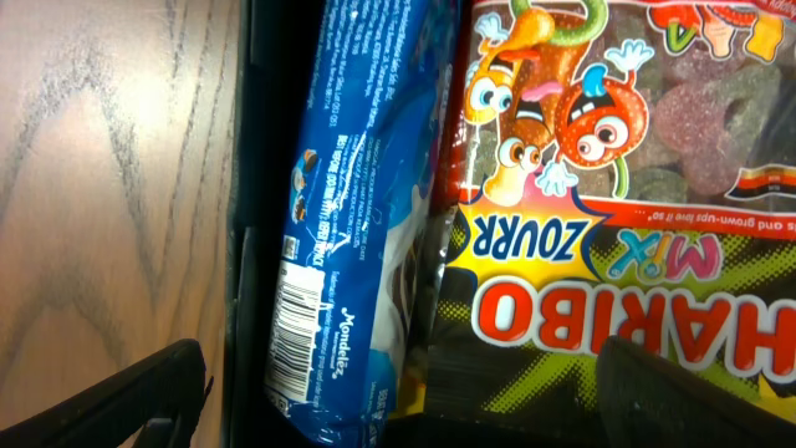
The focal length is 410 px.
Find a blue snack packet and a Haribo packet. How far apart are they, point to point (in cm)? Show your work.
Blue snack packet: pixel (377, 101), depth ≈ 10.2 cm
Haribo packet: pixel (617, 167), depth ≈ 11.3 cm
Offset across the image ≈ 6.9 cm
Depth offset = 11.3 − 10.2 = 1.1 cm
Straight-line distance = √(offset across the image² + depth offset²) = √(6.9² + 1.1²) = 7.0 cm
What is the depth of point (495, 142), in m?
0.115
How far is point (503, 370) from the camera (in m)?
0.123
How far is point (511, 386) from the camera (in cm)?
12.5
